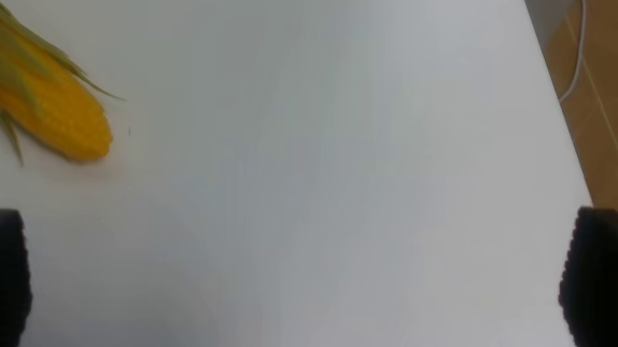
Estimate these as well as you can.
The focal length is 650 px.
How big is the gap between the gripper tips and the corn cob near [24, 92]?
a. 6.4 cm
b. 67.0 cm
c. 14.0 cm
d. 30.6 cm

d. 30.6 cm

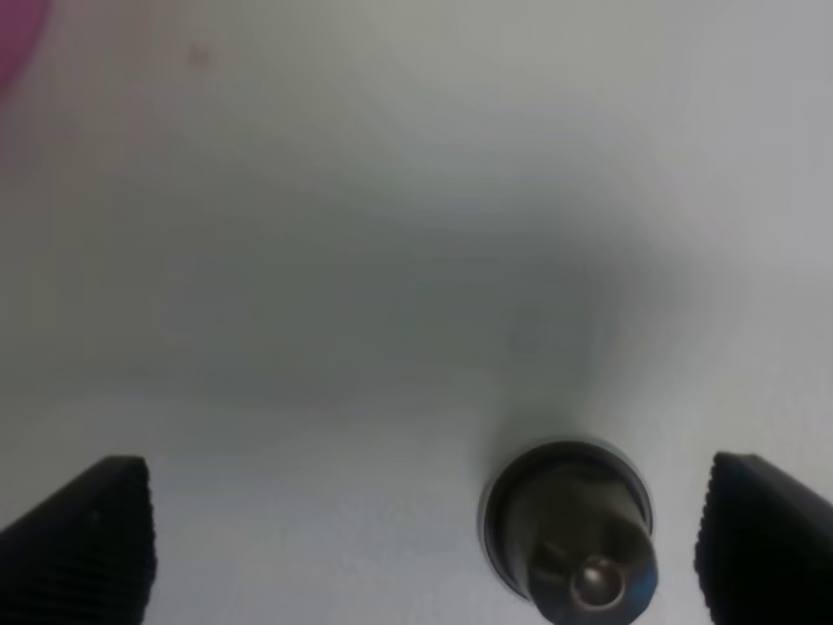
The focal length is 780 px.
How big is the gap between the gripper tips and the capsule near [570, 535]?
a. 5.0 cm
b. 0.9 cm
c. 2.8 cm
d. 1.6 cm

c. 2.8 cm

